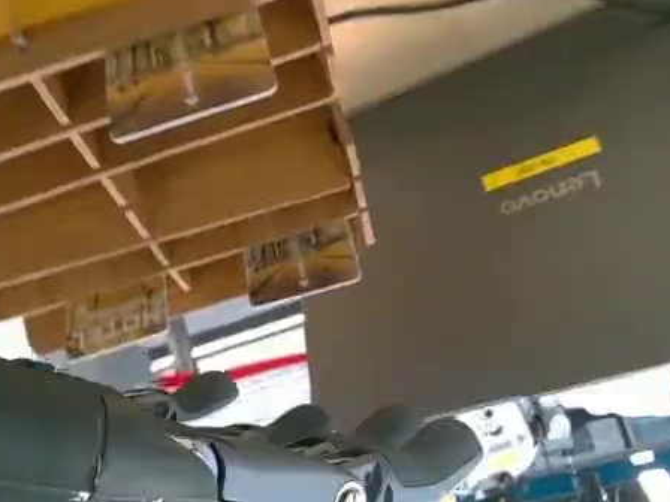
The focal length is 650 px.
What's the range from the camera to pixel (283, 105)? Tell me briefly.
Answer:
Pixel (283, 105) sits about 24.3 cm away.
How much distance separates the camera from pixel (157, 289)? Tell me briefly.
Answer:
Around 31.1 cm.
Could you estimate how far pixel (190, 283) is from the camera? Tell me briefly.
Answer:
32.7 cm.
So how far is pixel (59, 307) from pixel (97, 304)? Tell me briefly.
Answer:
It's about 2.3 cm.
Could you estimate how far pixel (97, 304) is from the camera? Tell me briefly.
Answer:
Approximately 31.5 cm.
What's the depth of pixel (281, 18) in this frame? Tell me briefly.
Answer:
Looks like 22.5 cm.
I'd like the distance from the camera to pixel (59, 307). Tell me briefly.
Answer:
The camera is 32.1 cm from pixel (59, 307).
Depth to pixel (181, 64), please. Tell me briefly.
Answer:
Depth: 20.1 cm.
